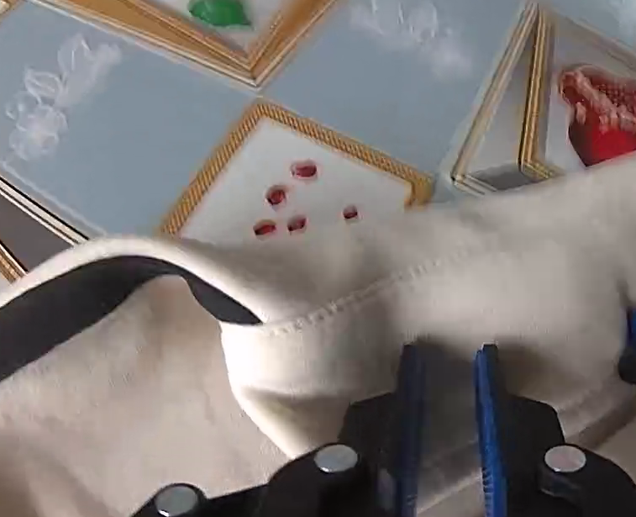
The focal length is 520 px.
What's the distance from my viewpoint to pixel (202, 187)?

Its depth is about 15.5 centimeters.

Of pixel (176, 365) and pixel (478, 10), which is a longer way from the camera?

Pixel (478, 10) is deeper.

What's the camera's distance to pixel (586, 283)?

Approximately 12.0 centimeters.

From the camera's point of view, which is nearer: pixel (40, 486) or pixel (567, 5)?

Going with pixel (40, 486).

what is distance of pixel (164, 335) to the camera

Pixel (164, 335) sits about 12.4 centimeters away.

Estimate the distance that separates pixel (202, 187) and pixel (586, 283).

roughly 11.4 centimeters

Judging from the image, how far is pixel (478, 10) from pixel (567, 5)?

Best guess: 6.0 centimeters.

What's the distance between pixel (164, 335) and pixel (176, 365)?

My estimate is 0.8 centimeters.

